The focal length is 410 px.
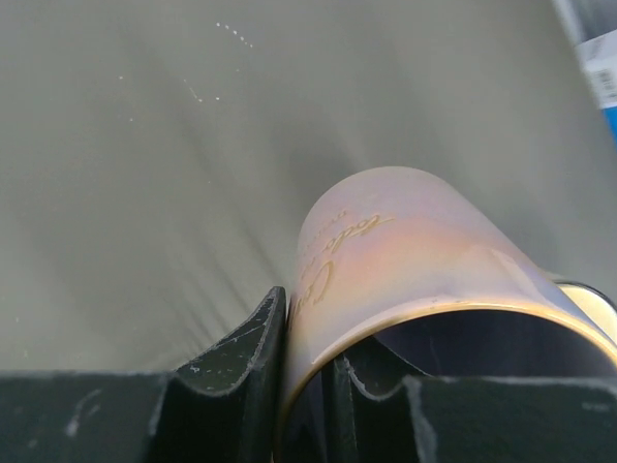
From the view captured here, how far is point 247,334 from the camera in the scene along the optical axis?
0.320 ft

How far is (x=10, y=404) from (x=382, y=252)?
0.256 ft

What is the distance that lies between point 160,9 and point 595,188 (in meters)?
0.34

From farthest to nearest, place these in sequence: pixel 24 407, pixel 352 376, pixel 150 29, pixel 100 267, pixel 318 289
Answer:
pixel 100 267, pixel 150 29, pixel 318 289, pixel 352 376, pixel 24 407

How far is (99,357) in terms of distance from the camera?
1.012 ft

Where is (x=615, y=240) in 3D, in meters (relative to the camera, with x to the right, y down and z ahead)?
(0.238, 0.007, 0.307)

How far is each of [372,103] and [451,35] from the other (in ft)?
0.23

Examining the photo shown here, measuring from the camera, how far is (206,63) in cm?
28.1

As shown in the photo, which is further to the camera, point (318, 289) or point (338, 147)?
point (338, 147)

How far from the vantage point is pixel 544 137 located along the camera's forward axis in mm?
294

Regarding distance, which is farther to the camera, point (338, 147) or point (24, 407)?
point (338, 147)

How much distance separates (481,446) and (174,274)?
0.29m

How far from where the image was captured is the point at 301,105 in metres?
0.29

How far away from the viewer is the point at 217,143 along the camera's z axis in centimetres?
28.9

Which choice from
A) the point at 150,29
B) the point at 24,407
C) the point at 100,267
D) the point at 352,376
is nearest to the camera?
the point at 24,407

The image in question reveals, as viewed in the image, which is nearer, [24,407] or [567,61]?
[24,407]

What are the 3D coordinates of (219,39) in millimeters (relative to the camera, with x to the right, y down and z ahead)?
(-61, -131, 279)

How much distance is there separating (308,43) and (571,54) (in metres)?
0.19

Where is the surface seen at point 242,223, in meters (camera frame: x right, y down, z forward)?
(-0.048, -0.006, 0.297)

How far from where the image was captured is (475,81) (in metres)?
0.29

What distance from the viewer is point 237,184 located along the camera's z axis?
0.962 ft

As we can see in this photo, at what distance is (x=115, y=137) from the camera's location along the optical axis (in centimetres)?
28.6
